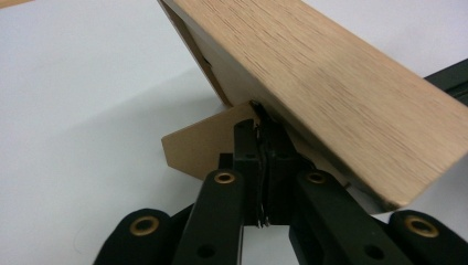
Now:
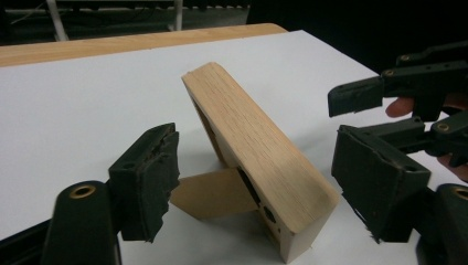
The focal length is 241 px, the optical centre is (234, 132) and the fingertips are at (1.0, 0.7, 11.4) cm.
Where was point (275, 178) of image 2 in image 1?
[326, 93]
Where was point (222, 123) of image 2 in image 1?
[212, 19]
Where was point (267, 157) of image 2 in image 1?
[309, 62]
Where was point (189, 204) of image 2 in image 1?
[189, 164]
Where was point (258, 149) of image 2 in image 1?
[289, 51]
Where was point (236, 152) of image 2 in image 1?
[246, 64]
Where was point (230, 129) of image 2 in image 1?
[228, 27]
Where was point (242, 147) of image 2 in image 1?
[256, 53]
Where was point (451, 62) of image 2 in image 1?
out of view
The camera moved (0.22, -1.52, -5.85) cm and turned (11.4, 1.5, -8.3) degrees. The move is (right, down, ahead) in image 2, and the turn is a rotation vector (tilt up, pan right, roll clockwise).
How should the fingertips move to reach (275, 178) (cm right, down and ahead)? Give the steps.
Same point in image 1: (326, 93)
Lens distortion: small
With the camera's turn undone = (326, 93) rotated by (-11.4, -1.5, 8.3) degrees = (319, 154)
Shift in x = 319 − 275 = 44 px
Pixels from centre = 319 − 234 = 85 px
Depth = (focal length × move right − pixels from centre × move ahead) / shift = (241 × 0.22 − 85 × (-5.85)) / 44 = (53.02 − (-497.25)) / 44 = 550.27 / 44 = 12.5 cm
Right of the camera = (x − centre x) × depth / focal length = (275 − 234) × 12.5 / 241 = 2.1 cm
Down from the camera = (y − centre y) × depth / focal length = (178 − 132) × 12.5 / 241 = 2.4 cm
From the fingertips = (right, down, depth) − fingertips = (2.1, 2.4, 12.5) − (1.0, 0.7, 11.4) = (1.1, 1.7, 1.1) cm
Between the fingers? no
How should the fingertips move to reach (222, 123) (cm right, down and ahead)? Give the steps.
Same point in image 1: (212, 19)
Lens distortion: small
With the camera's turn undone = (212, 19) rotated by (-11.4, -1.5, 8.3) degrees = (219, 71)
Shift in y = 71 − 123 = -52 px
Pixels from centre = 71 − 132 = -61 px
Depth = (focal length × move down − pixels from centre × move ahead) / shift = (241 × (-1.52) − (-61) × (-5.85)) / (-52) = (-366.32 − 356.85) / (-52) = -723.17 / (-52) = 13.9 cm
Right of the camera = (x − centre x) × depth / focal length = (222 − 234) × 13.9 / 241 = -0.7 cm
Down from the camera = (y − centre y) × depth / focal length = (123 − 132) × 13.9 / 241 = -0.5 cm
From the fingertips = (right, down, depth) − fingertips = (-0.7, -0.5, 13.9) − (1.0, 0.7, 11.4) = (-1.7, -1.2, 2.5) cm
Between the fingers? no
